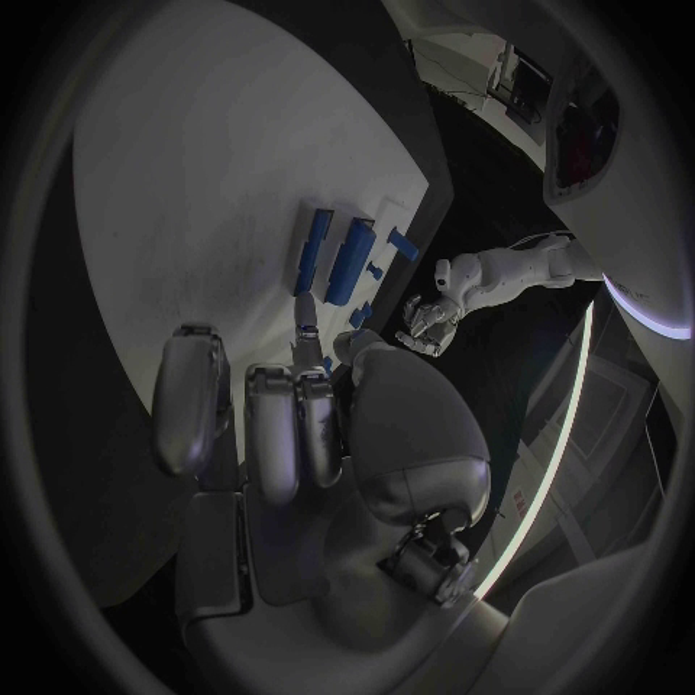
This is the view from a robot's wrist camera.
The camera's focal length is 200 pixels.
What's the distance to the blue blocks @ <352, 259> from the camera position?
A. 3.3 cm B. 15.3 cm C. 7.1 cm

B.

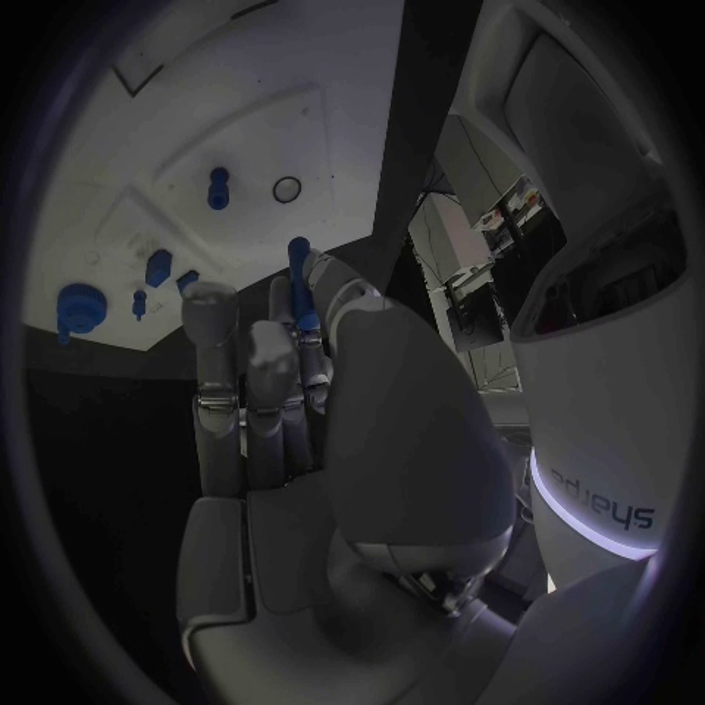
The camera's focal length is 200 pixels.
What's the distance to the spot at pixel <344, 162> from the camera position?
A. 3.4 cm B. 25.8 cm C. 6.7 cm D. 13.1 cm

D.

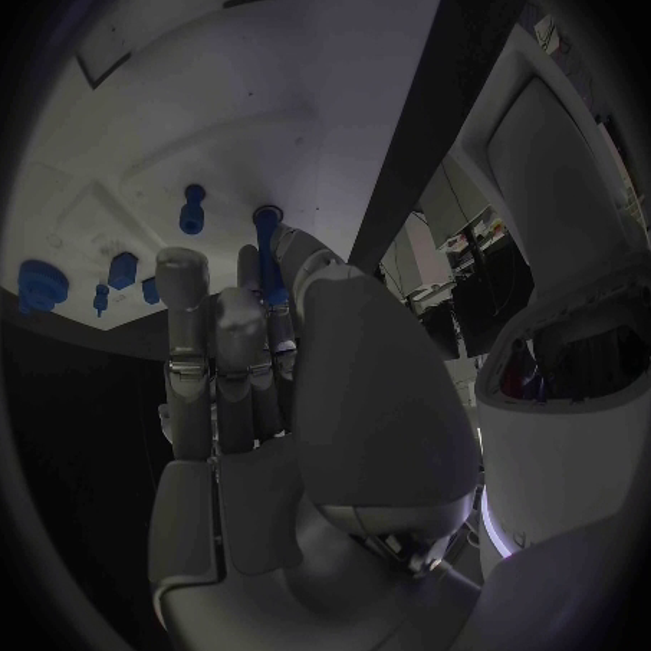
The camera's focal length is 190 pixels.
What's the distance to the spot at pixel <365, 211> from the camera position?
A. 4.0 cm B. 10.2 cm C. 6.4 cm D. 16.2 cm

D.

